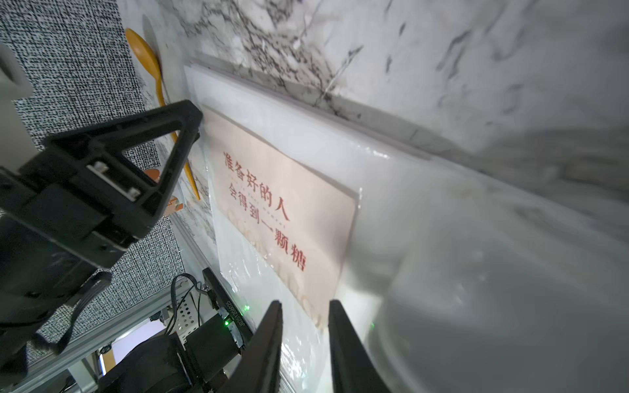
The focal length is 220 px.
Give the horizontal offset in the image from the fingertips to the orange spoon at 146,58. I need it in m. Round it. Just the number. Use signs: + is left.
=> 0.17
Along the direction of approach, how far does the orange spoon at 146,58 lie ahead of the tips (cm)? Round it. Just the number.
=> 19
